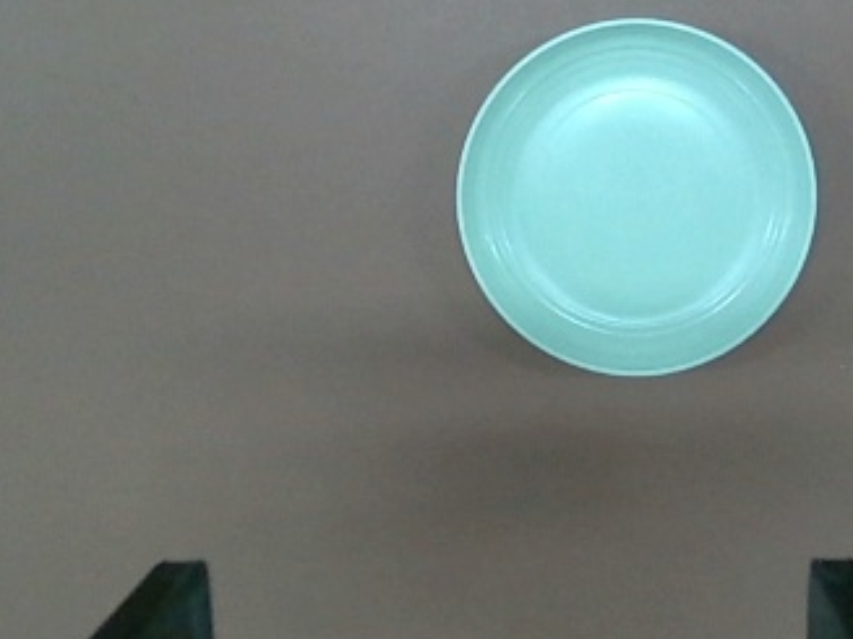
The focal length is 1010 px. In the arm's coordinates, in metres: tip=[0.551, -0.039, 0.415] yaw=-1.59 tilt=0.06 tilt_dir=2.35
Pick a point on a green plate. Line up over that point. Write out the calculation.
Green plate: pixel (635, 173)
Going straight down, the gripper lands at: (590, 213)
Error right in the image ≈ 0.026 m
Error up in the image ≈ 0.022 m
Image right, in the arm's axes = (cos(yaw), sin(yaw)) = (cos(-1.59), sin(-1.59)) = (-0.019, -1.000)
Image up, in the arm's axes = (-sin(yaw), cos(yaw)) = (1.000, -0.019)
Move = error right × image right + error up × image up = 0.026 × (-0.019, -1.000) + 0.022 × (1.000, -0.019) = (0.022, -0.026) m
New position = tip + move = (0.551, -0.039) + (0.022, -0.026) = (0.573, -0.065) m
Distance to move = √(0.022² + (-0.026)²) = 0.034 m
Lined up already (within 0.02 m)? 0.034 ≥ 0.02, so no
